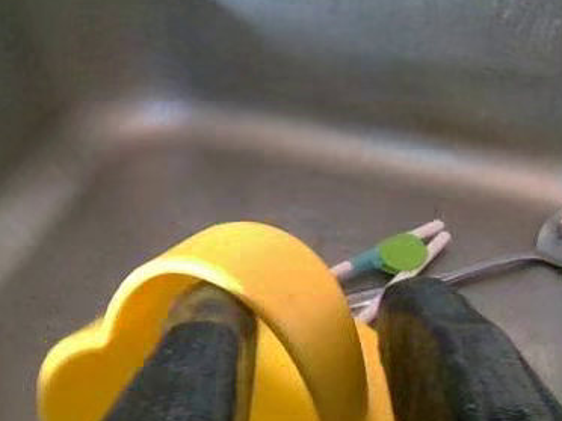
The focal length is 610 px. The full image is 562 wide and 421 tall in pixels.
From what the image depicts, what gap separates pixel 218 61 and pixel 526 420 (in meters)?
0.33

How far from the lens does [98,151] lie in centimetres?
37.8

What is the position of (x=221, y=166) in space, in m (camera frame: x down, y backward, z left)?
(-0.026, -0.372, 0.036)

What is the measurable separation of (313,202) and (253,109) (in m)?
0.07

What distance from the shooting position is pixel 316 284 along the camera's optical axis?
99 mm

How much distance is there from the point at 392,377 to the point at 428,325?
0.02 metres

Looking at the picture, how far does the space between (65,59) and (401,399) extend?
323 millimetres

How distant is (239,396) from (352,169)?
0.30 m

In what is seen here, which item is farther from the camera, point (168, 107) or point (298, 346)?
point (168, 107)

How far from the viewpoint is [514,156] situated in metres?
0.34

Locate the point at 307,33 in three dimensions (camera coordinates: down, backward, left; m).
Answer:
(-0.095, -0.341, -0.014)

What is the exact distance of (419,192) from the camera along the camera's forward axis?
352 millimetres

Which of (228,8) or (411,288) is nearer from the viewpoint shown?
(411,288)

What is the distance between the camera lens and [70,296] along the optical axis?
1.005 feet

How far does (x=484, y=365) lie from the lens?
0.07 meters

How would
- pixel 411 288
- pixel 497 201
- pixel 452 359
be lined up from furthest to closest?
pixel 497 201 → pixel 411 288 → pixel 452 359

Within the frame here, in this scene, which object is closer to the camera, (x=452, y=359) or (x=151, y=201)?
(x=452, y=359)

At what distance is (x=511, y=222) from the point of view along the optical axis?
33.2 centimetres

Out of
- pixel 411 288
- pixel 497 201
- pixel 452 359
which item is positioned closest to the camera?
pixel 452 359

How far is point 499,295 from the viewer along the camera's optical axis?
307 mm

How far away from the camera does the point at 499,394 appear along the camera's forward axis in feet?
0.21

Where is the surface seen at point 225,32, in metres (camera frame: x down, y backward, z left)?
(-0.101, -0.357, 0.032)
